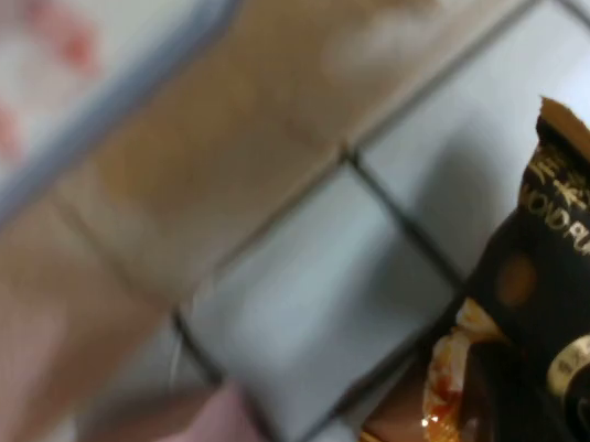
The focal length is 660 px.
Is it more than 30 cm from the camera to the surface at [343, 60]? no
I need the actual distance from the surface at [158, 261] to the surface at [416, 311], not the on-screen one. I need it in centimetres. 5.6 cm
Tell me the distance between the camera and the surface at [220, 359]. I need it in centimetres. 14.1 cm
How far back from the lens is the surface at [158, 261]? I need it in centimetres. 14.4 cm
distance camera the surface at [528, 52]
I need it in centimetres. 13.1 cm
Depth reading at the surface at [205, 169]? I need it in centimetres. 14.3 cm
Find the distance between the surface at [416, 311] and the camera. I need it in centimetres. 13.5 cm
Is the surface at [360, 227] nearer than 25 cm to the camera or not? yes
